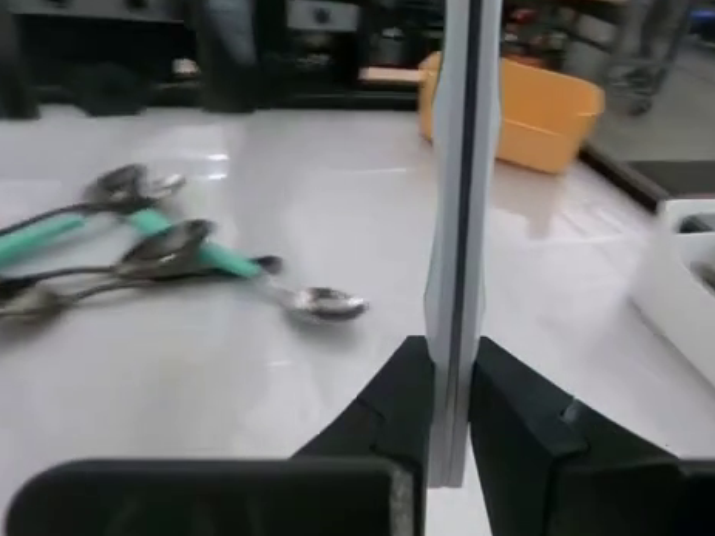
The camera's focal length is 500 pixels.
mint-green-handled spoon pixel ... 323,305
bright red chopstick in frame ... no
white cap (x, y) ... not found
